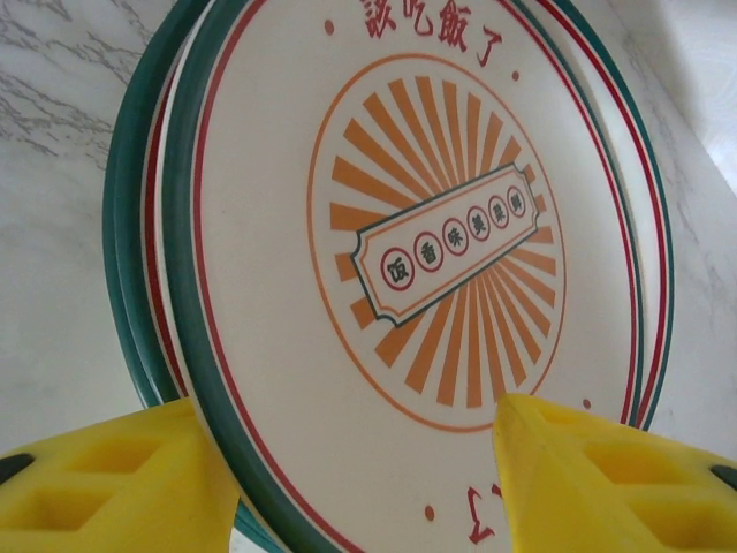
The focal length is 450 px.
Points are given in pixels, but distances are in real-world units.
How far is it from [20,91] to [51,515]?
0.322ft

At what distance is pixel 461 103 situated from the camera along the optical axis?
0.150 meters

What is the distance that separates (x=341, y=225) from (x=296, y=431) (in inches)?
2.01

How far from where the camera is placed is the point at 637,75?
0.246m

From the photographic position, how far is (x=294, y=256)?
101mm

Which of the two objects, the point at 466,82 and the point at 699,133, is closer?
the point at 466,82

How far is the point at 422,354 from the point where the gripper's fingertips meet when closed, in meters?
0.035

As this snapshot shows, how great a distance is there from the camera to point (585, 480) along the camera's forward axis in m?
0.060

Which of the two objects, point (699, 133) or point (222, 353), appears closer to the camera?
point (222, 353)

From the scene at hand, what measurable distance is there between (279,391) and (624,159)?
170 millimetres

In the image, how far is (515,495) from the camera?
0.272ft

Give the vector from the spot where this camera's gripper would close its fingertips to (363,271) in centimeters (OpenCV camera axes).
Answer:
(-0.2, -3.1, 2.3)

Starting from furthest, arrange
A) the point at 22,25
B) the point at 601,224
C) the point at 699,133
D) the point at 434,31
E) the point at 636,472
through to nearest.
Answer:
the point at 699,133 > the point at 601,224 > the point at 434,31 > the point at 22,25 > the point at 636,472

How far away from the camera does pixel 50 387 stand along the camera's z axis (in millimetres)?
104

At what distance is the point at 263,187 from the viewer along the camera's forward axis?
3.76 inches

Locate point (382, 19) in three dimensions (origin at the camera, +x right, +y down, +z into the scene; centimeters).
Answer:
(0.5, -7.5, 13.2)

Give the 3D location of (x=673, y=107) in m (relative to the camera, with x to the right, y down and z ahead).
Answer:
(0.180, -0.098, 0.262)

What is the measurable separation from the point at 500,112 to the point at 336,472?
0.132 meters

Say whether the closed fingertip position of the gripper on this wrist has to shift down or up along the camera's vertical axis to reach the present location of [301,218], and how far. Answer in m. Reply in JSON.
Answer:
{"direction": "up", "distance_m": 0.043}

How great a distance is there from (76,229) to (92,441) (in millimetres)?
62

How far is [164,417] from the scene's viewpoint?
0.253 feet

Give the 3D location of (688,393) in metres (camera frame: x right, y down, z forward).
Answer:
(0.172, 0.064, 0.239)

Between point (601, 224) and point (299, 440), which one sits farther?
point (601, 224)

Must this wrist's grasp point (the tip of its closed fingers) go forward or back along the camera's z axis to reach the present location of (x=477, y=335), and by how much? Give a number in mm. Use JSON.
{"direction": "forward", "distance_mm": 45}

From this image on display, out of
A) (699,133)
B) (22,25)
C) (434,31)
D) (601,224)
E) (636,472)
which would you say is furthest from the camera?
(699,133)

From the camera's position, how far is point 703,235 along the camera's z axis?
26.5 centimetres

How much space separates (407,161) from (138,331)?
0.086m
